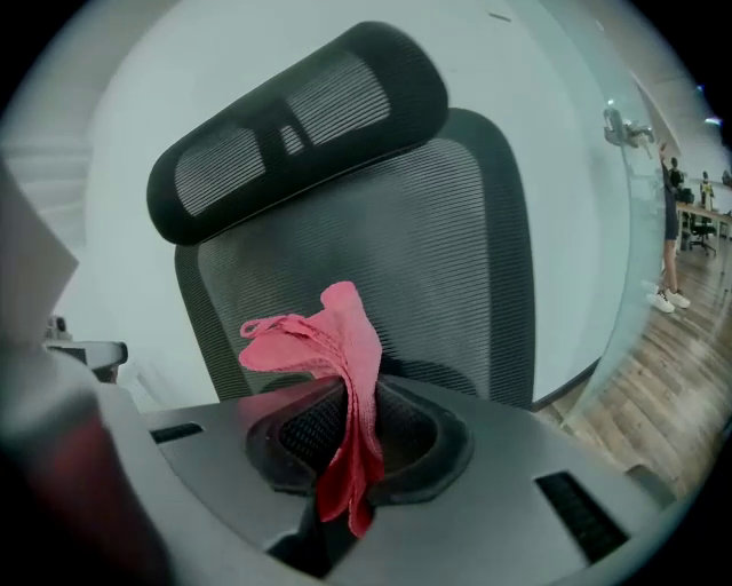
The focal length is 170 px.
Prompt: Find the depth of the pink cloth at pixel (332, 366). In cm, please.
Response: 9.9

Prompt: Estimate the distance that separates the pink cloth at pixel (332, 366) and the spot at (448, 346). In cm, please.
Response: 12.2

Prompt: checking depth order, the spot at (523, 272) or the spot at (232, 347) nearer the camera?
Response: spot at (523, 272)

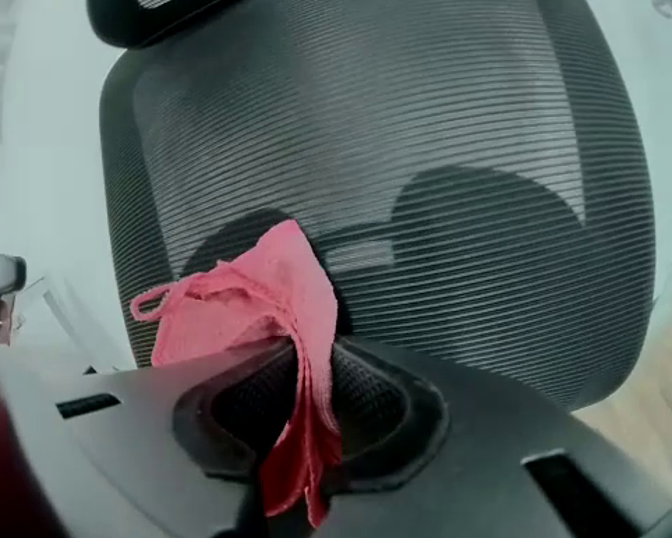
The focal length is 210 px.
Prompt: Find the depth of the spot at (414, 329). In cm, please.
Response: 11.3

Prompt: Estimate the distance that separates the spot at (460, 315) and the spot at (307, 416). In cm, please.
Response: 9.6

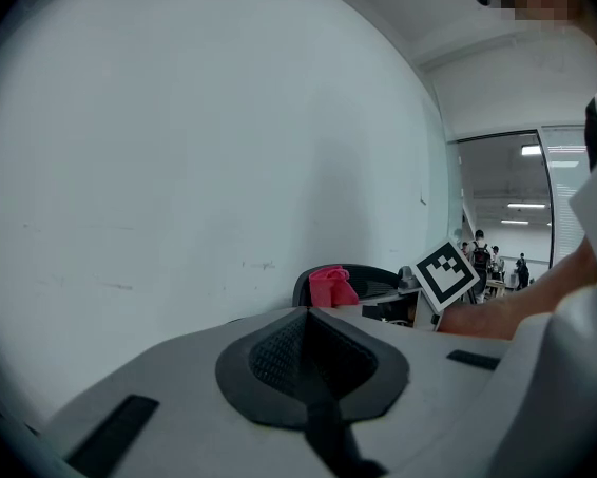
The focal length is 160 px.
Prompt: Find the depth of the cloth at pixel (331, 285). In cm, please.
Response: 21.6

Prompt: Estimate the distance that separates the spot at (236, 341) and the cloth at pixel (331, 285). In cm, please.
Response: 16.8

